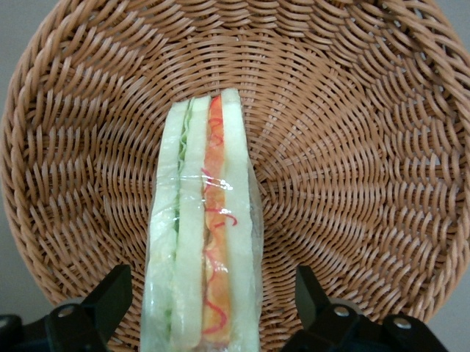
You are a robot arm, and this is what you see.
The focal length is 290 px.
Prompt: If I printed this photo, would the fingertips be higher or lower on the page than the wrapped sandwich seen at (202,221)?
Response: lower

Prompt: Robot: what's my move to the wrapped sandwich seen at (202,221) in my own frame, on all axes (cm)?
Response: left by 0.4 cm, then up by 3.7 cm, then back by 2.4 cm

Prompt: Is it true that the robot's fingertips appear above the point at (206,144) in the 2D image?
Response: no

